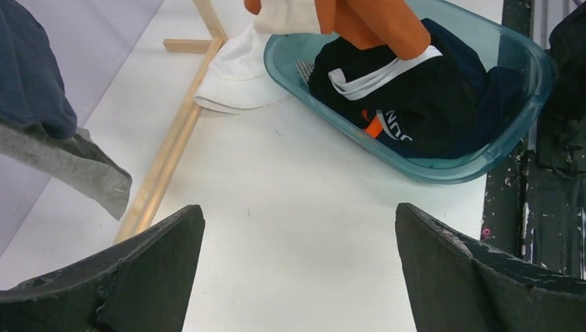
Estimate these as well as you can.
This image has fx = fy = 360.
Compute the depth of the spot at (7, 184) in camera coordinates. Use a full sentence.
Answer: From the viewpoint of this photo, the spot at (7, 184) is 58.6 cm away.
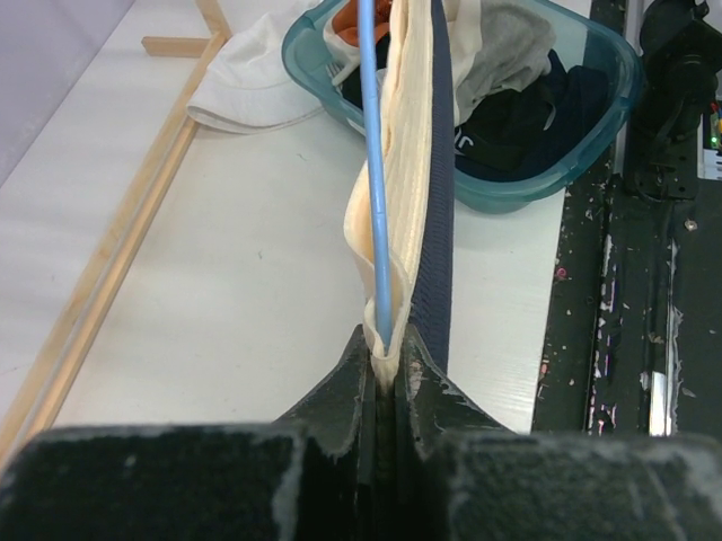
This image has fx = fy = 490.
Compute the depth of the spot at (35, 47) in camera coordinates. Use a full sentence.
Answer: From the viewpoint of this photo, the spot at (35, 47) is 67.9 cm away.
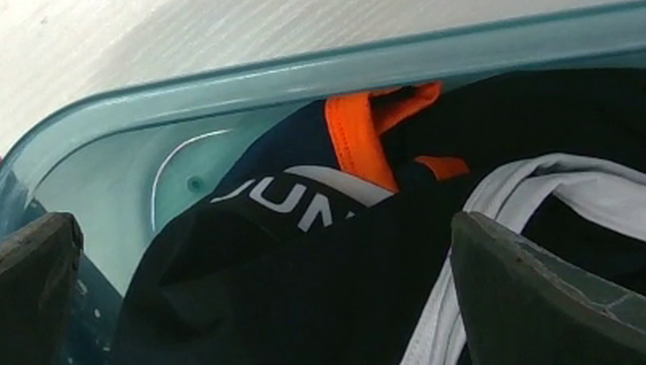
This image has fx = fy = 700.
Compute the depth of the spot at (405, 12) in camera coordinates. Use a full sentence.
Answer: From the viewpoint of this photo, the spot at (405, 12) is 28.6 cm away.
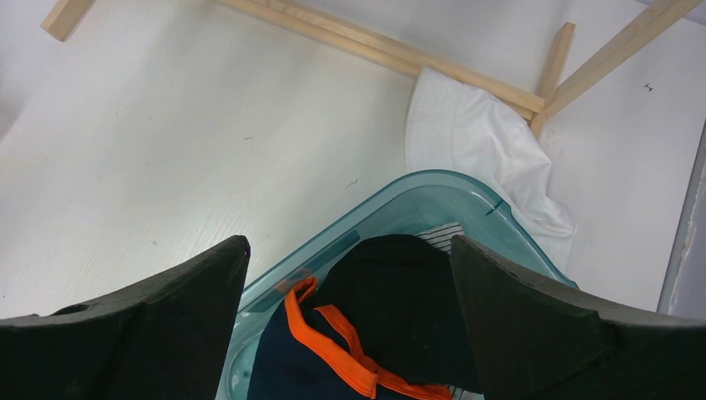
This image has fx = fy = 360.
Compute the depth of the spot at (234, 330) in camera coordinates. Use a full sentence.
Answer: From the viewpoint of this photo, the spot at (234, 330) is 35.1 cm away.
